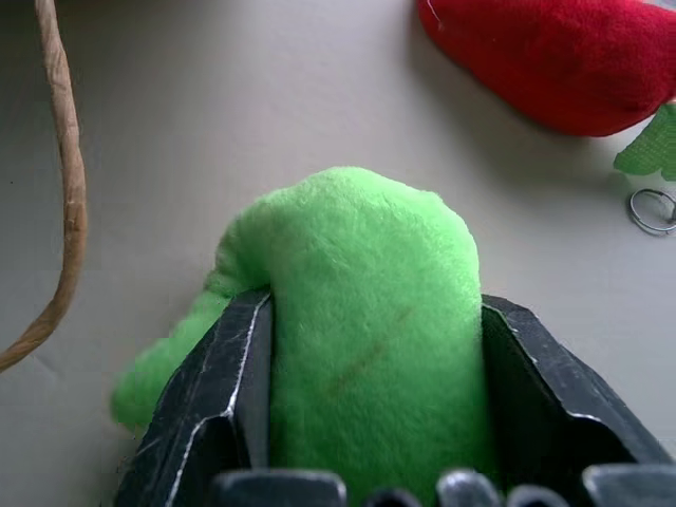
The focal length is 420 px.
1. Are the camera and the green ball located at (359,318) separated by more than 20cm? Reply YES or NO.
NO
